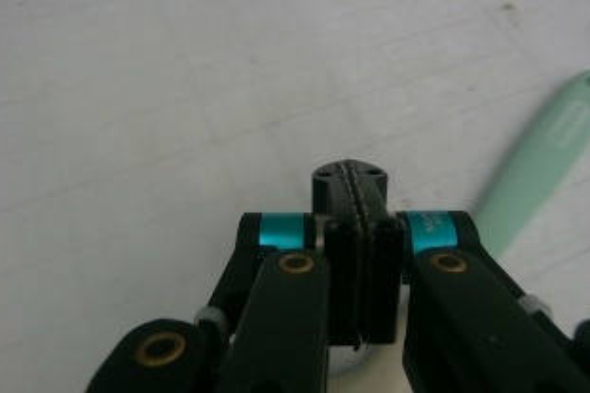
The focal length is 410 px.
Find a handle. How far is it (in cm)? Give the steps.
Pixel: (545, 154)
Edges: (514, 139), (562, 176)
Size in the image = √((562 - 514)² + (176 - 139)²) = 61 px
Real size ≈ 2.0 cm
Depth = focal length × real size / size in the image = 410 × 2.0 / 61 = 13.4 cm
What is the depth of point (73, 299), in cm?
11.0
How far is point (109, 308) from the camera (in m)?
0.109
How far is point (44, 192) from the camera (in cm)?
12.3
